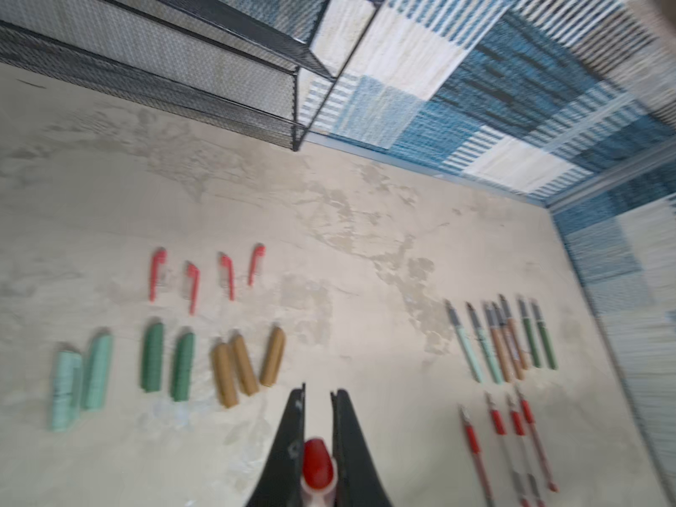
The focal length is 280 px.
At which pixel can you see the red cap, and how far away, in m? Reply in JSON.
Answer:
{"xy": [317, 470], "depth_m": 0.075}

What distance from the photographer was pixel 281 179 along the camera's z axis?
412 mm

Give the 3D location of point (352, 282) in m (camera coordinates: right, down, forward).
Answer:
(0.018, 0.038, 0.409)

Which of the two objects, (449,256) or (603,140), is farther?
(603,140)

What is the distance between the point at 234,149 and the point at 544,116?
0.568m

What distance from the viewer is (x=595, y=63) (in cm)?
46.4

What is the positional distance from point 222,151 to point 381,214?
0.264 m

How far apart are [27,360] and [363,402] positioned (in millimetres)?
332

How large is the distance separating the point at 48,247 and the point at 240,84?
287 millimetres

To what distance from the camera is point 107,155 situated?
0.309 metres

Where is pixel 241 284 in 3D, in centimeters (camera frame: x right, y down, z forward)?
(-11.6, 3.4, 33.3)

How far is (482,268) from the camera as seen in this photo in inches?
22.22

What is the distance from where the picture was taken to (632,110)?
0.565m

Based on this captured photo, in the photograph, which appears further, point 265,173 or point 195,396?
point 265,173

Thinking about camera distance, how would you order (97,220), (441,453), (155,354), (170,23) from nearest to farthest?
(155,354), (97,220), (170,23), (441,453)

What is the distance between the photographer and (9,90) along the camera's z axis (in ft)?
0.931

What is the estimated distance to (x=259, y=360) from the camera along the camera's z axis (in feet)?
1.030

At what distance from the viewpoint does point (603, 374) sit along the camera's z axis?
24.87 inches
